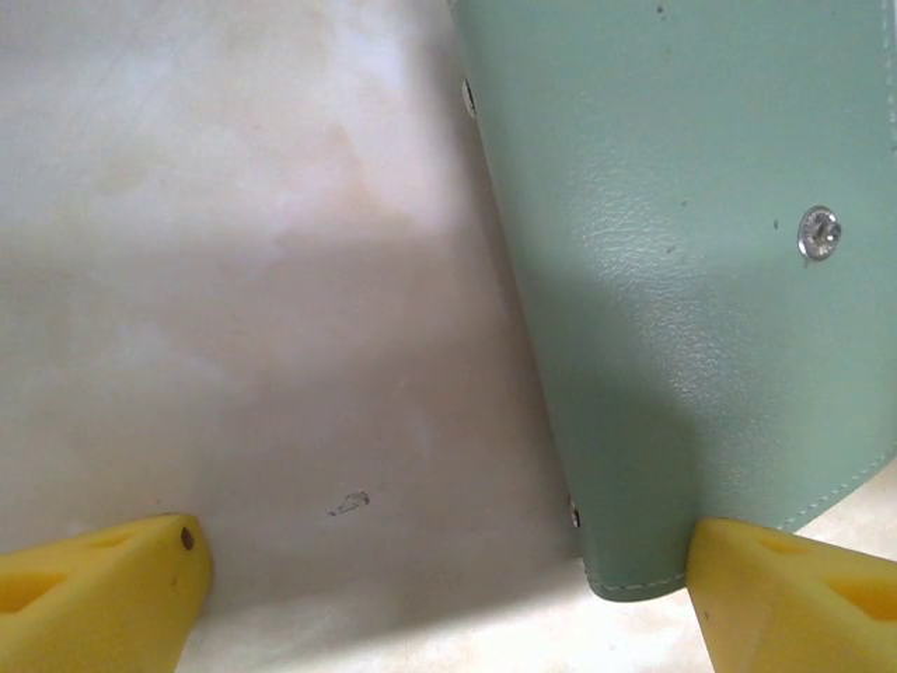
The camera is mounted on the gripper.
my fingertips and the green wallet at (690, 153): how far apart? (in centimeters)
Roughly 7 cm.
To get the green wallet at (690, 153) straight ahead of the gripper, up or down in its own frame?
Up.
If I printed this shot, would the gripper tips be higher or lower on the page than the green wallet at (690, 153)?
Lower.
